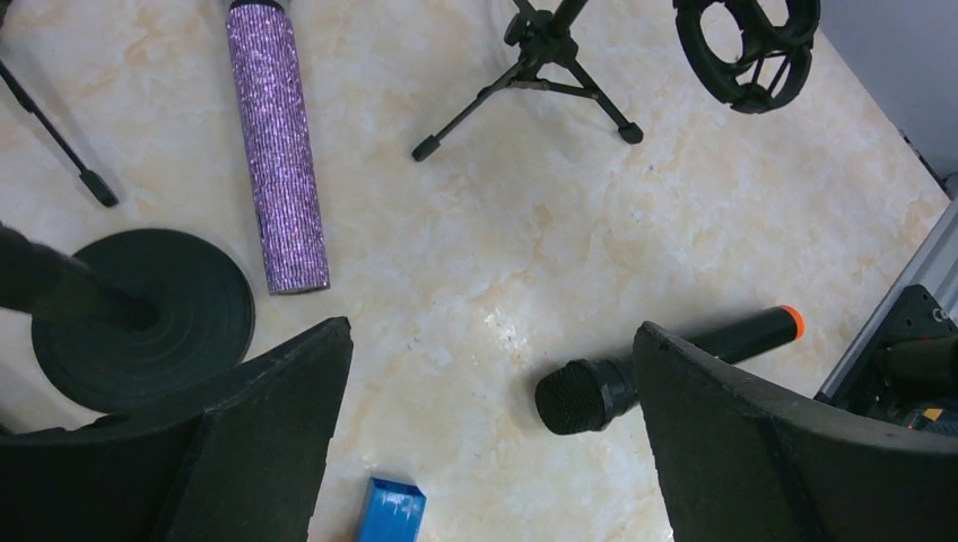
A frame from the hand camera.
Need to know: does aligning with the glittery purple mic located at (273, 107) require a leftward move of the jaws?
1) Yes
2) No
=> 1
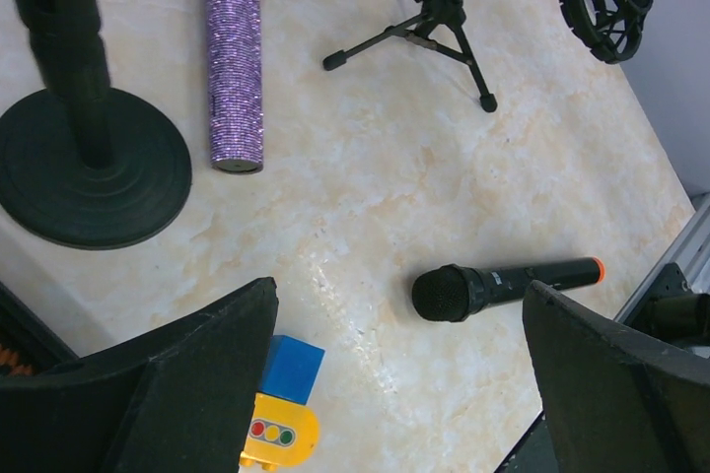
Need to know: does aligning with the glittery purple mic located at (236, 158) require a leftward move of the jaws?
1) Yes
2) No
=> 1
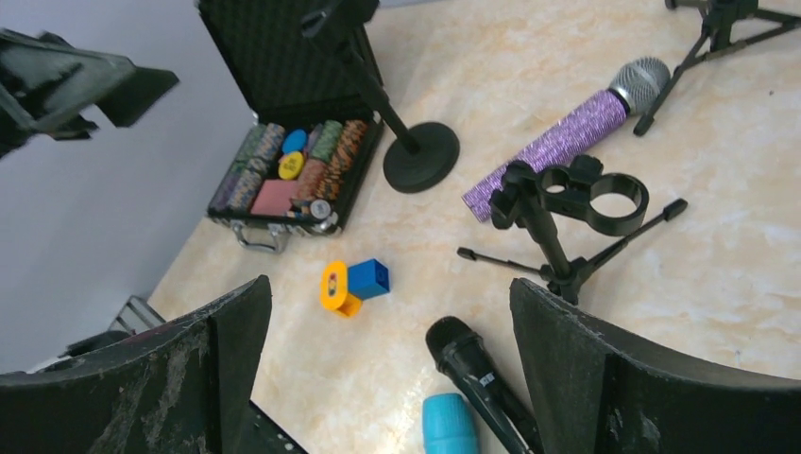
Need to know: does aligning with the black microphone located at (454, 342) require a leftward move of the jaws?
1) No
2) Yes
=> 1
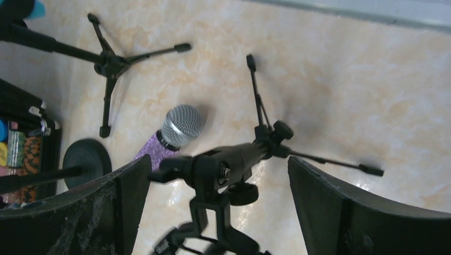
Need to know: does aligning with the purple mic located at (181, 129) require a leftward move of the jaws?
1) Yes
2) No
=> 1
